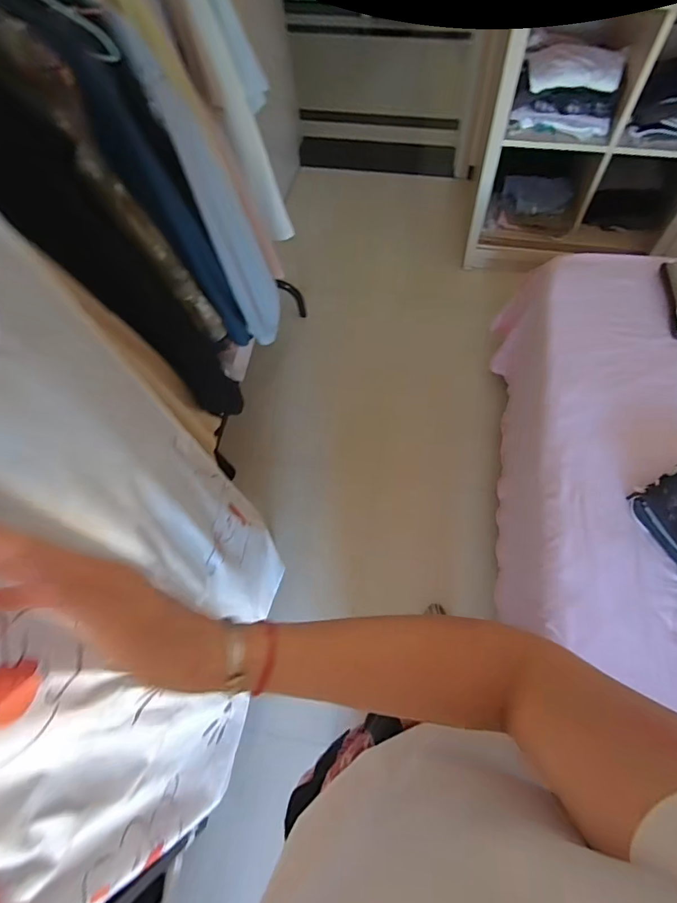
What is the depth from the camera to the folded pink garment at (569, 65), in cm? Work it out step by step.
Opposite edges: (526, 67), (625, 66)
Real size parallel to the image plane ≈ 31.4 cm
Size in pixels = √((625 - 526)² + (67 - 66)²) = 99 px
Focal length ≈ 440 px
Distance = focal length · real size / size in pixels = 440 · 31.4 / 99 = 139.6 cm
